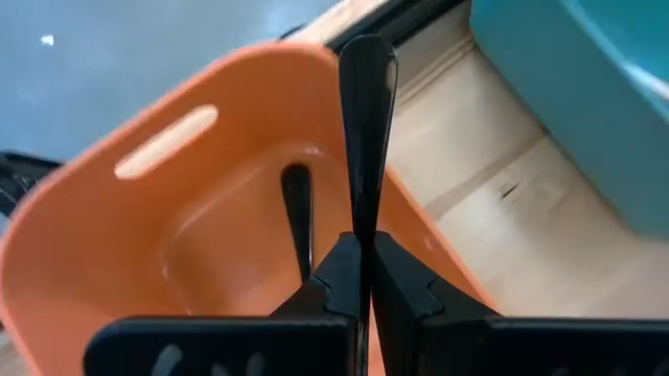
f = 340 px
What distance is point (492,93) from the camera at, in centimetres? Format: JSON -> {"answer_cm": 19.4}
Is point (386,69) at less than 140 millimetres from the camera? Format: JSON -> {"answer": true}
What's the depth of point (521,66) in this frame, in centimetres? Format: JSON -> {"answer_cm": 16.8}
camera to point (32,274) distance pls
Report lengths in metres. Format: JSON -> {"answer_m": 0.120}
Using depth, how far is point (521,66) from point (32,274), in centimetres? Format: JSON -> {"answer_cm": 22.6}
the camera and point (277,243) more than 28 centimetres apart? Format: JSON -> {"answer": false}
